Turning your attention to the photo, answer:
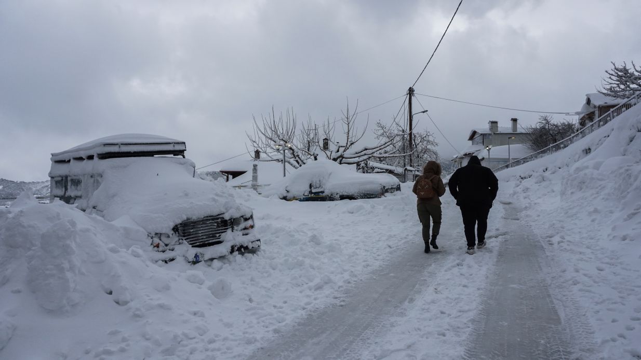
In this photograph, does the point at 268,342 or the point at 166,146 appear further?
the point at 166,146

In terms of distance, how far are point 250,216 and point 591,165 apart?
9.13 m

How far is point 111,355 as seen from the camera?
2.76 metres

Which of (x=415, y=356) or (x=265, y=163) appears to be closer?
(x=415, y=356)

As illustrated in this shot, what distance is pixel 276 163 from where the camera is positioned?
41812mm

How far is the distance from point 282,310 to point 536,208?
9.69 metres

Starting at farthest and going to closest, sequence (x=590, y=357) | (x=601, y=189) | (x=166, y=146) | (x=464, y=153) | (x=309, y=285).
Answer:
(x=464, y=153), (x=601, y=189), (x=166, y=146), (x=309, y=285), (x=590, y=357)

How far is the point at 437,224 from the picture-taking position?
6281 millimetres

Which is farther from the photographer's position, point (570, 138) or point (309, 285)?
point (570, 138)

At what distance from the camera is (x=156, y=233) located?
4.49m

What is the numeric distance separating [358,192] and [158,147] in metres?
6.88

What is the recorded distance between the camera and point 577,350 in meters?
2.71

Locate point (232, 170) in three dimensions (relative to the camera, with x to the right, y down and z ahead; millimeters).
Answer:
(-10852, -1192, 42625)

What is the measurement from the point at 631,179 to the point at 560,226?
58.3 inches

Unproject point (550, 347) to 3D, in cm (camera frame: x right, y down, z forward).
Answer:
(188, 137, 280)

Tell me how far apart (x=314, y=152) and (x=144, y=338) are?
21182 mm

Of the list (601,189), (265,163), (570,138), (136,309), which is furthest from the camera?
(265,163)

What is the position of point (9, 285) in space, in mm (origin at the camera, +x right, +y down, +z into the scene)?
(-2769, 935, 3057)

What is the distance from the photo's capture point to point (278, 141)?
23.7 m

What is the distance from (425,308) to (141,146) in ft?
17.6

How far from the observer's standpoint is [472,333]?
3086mm

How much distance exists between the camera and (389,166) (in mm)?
27938

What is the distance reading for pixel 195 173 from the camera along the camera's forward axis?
691cm
